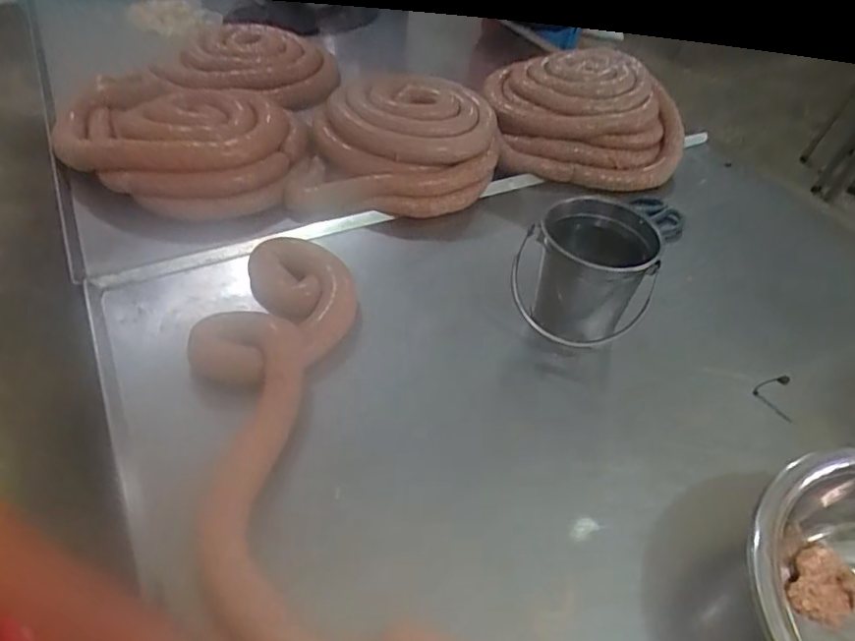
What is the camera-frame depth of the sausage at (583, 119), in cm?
102.0
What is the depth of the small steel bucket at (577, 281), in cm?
70.1
